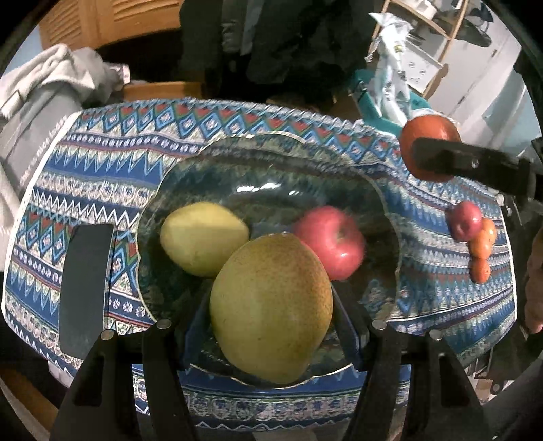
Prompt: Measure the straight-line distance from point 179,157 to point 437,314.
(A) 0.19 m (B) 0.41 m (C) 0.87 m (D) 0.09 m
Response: (B)

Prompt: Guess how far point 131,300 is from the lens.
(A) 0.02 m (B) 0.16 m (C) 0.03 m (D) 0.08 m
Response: (B)

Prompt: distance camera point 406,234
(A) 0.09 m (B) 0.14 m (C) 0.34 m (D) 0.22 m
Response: (D)

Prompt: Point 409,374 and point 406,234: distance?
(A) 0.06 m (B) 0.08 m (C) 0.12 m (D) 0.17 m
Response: (D)

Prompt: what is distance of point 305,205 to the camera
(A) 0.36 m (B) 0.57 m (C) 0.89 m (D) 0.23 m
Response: (D)

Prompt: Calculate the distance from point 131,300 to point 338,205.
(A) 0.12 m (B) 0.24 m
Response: (B)

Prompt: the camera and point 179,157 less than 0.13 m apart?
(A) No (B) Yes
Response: (A)

